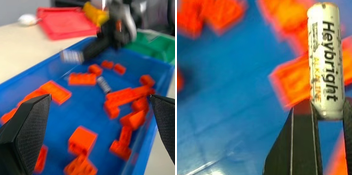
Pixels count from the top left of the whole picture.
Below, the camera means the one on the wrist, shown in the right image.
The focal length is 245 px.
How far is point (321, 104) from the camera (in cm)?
9.6
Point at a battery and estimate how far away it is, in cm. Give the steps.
Pixel: (326, 60)
Endpoints: (323, 2), (328, 119)
Size in pixels = √((328 − 323)² + (119 − 2)²) = 117 px
Actual size ≈ 5.0 cm
Distance = focal length × actual size / size in pixels = 245 × 5.0 / 117 = 10.5 cm
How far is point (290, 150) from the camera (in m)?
0.067
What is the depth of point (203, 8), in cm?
23.8
